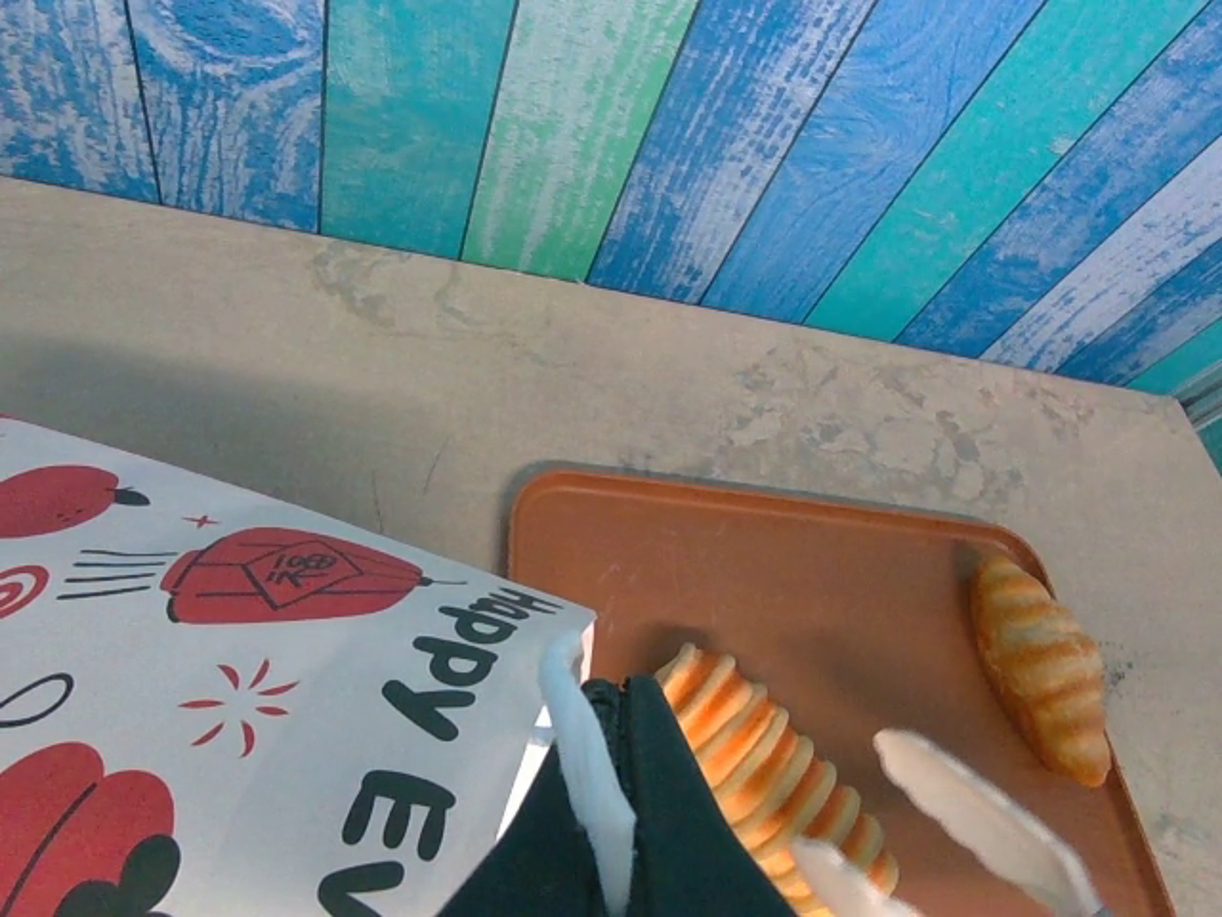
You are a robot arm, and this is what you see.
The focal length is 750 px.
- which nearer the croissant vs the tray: The croissant
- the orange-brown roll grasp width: 0.063 m
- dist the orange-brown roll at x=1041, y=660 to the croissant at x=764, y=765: 0.216 m
